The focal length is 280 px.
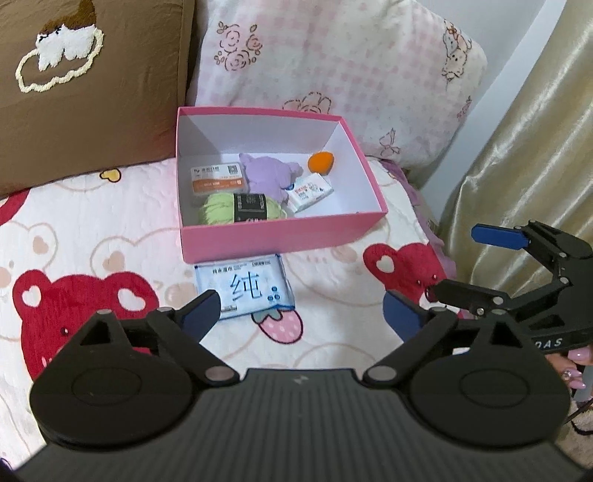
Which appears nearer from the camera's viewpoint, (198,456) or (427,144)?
(198,456)

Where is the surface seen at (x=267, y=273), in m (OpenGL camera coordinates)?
(-0.046, -0.061, -0.382)

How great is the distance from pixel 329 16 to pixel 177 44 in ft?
0.73

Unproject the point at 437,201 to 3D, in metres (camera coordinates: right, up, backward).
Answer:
(0.537, 0.112, -0.991)

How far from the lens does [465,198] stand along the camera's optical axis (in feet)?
2.24

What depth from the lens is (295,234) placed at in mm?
368

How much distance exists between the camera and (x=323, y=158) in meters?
0.49

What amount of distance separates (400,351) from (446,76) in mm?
592

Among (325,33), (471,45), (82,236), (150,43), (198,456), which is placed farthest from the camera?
(471,45)

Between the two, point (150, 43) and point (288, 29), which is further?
point (288, 29)

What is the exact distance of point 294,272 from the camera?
415mm

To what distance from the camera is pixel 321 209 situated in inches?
19.29

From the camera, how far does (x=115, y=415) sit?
0.04m

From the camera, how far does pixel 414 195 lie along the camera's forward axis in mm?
573

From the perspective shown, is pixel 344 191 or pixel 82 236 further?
pixel 344 191

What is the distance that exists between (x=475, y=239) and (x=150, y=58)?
43.8 cm

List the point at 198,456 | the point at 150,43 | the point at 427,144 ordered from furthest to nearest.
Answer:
the point at 427,144, the point at 150,43, the point at 198,456

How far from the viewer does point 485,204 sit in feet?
2.22

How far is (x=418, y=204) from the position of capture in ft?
1.86

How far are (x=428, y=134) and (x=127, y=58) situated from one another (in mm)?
612

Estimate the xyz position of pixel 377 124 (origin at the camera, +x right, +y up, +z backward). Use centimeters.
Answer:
(15.7, 21.3, -52.0)

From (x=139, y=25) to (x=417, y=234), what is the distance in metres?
0.60

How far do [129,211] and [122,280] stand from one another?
0.356ft
